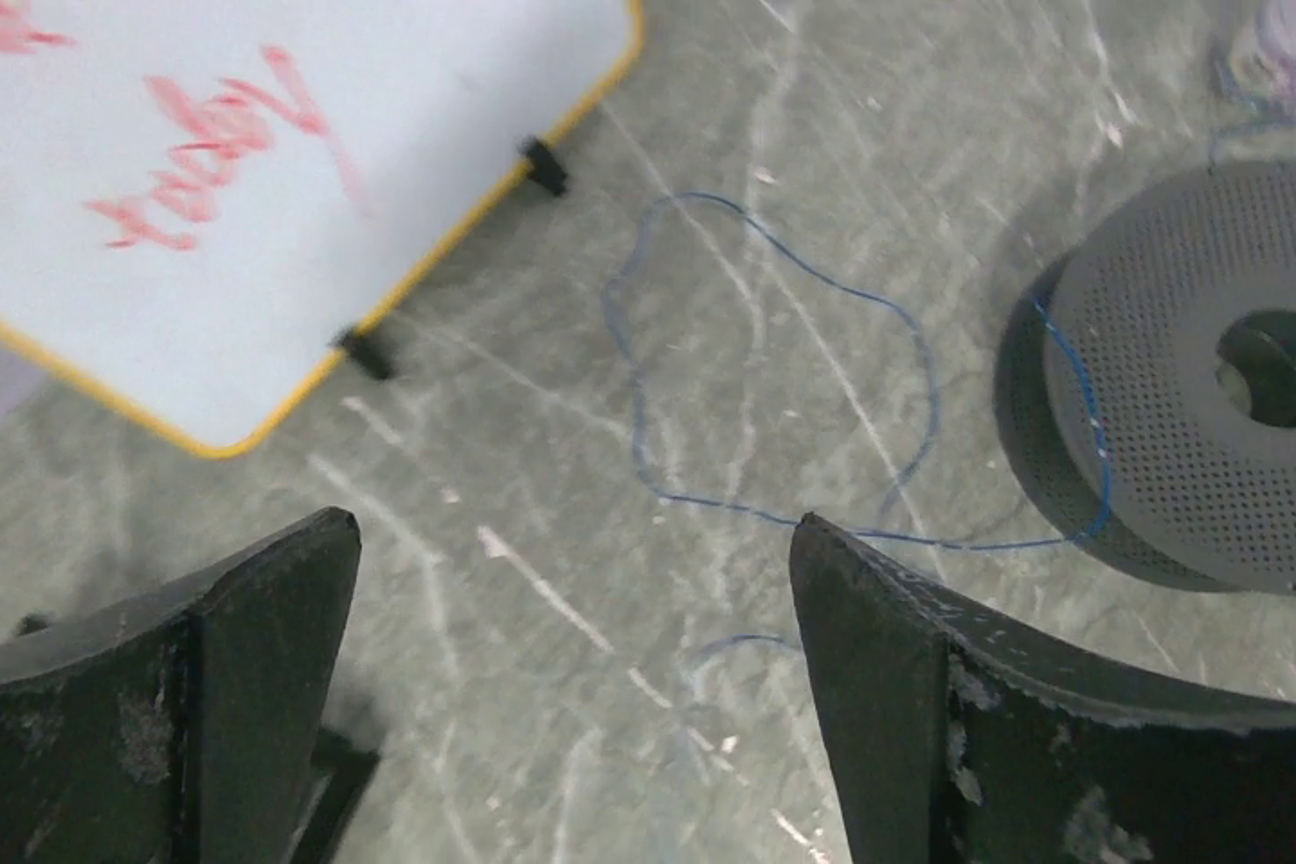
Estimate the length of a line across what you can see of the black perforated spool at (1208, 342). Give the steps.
True span ≈ 18.6 cm
Opposite edges: (1208, 171), (1208, 575)
Span in the image = 575 − 171 = 404 px
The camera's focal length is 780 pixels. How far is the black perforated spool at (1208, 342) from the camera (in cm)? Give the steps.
Depth = focal length × true span ÷ span in the image = 780 × 18.6 ÷ 404 = 35.9 cm
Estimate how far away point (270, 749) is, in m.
0.112
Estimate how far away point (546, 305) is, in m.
0.457
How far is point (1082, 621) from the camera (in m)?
0.393
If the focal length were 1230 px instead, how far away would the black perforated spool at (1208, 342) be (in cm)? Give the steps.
Depth = focal length × true span ÷ span in the image = 1230 × 18.6 ÷ 404 = 56.6 cm
